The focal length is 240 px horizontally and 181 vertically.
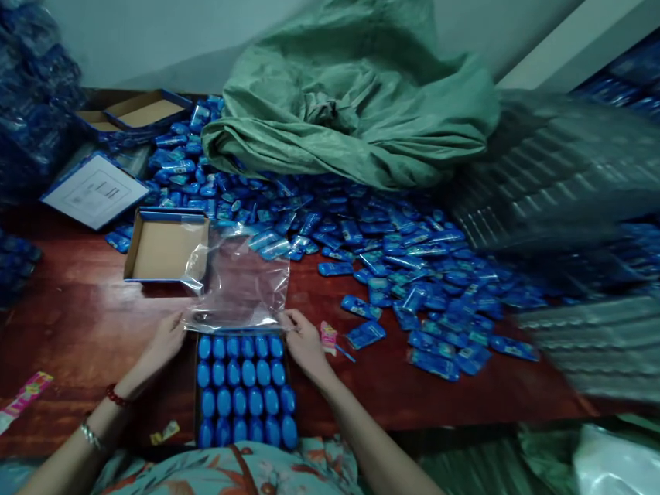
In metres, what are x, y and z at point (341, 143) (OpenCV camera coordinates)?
(0.015, -0.204, 0.387)

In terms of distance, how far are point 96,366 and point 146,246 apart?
26.6 cm

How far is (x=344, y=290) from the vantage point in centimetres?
52.9

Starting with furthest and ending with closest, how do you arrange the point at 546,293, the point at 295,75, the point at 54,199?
the point at 546,293
the point at 295,75
the point at 54,199

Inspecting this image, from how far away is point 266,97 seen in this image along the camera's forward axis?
0.399m

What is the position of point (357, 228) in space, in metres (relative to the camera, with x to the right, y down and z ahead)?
(0.052, -0.053, 0.565)

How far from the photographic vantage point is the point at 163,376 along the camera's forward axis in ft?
1.070

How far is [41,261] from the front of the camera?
31.7cm

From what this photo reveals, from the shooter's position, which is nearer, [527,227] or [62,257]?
[62,257]

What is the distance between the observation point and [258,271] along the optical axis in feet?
1.437

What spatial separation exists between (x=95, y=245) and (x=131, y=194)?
0.565 feet

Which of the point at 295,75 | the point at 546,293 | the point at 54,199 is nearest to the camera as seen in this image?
the point at 54,199

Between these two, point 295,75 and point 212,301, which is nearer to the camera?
point 212,301

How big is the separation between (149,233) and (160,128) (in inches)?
13.04

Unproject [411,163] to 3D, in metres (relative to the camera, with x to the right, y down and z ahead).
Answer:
(0.129, -0.194, 0.498)

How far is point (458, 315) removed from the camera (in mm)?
533

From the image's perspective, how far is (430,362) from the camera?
1.606 ft

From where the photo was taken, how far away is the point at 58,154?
332 mm

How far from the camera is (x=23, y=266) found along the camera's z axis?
0.279 meters

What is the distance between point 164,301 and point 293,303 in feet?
0.798

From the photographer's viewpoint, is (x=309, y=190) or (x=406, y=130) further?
(x=309, y=190)

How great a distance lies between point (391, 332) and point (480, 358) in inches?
5.57

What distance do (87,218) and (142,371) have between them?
396mm
